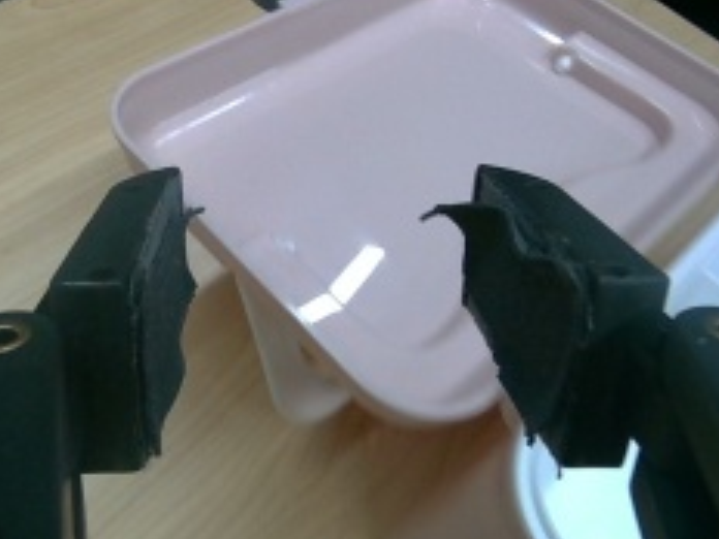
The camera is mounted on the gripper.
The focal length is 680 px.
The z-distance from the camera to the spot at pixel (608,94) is 30.1 cm.
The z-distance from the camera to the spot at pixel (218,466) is 27.1 cm.
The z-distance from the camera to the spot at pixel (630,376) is 8.3 cm.
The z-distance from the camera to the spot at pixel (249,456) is 27.7 cm.
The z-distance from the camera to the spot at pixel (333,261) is 22.8 cm.
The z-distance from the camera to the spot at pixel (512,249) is 9.2 cm.
